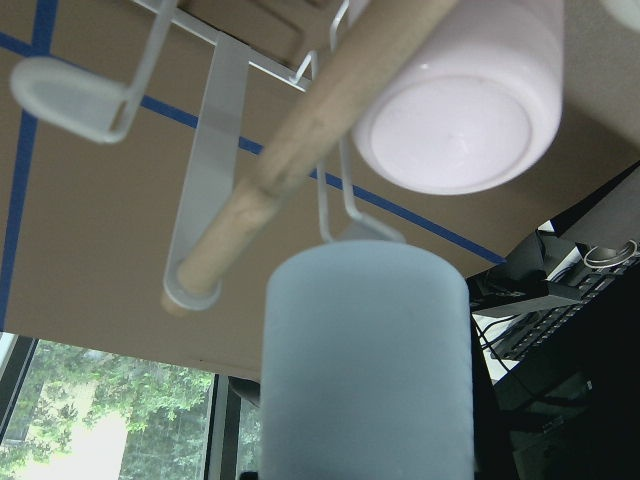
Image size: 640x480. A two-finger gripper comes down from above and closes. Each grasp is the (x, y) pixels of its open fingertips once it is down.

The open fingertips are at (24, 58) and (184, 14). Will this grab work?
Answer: Yes

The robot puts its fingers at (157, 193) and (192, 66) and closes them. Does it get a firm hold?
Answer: No

